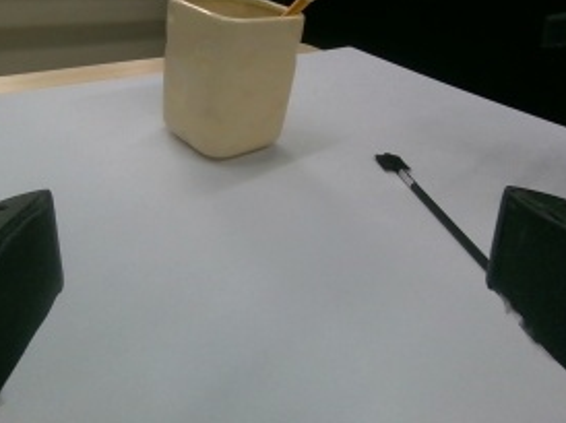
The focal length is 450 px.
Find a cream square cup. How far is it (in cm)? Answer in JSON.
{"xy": [230, 36], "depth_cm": 29.4}
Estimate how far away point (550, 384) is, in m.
0.213
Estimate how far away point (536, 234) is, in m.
0.074
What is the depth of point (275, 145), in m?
0.390
